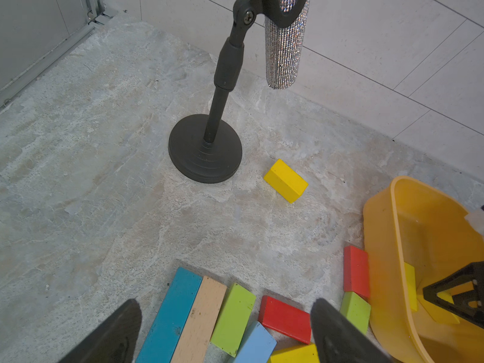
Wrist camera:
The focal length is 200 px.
- gripper has to go left to reach the red block at (282, 318)? Reply YES or NO.
- NO
- how much left or right till im lined up with the microphone stand at (205, 150)
Use inches. Answer in a sentence.
- The sideways correction needed to align the end effector with the microphone stand at (205, 150) is 1.2 inches left.
- L/R offset to the yellow block at (282, 178) from the tips? Use inches. Answer in a sentence.
- The lateral shift required before the jaws line up with the yellow block at (282, 178) is 3.1 inches right.
- wrist camera vertical offset from the gripper axis to the red block at (282, 318)
Use inches. Answer in a sentence.
- For the arm to point straight at the red block at (282, 318), its up/down shift in the gripper's own frame is 5.2 inches down.
- How far in front of the end effector tip, along its axis, is the red block at (282, 318)? Use inches. Answer in a sentence.
- Projected onto the approach axis, the distance from the fingertips to the red block at (282, 318) comes to 3.1 inches.
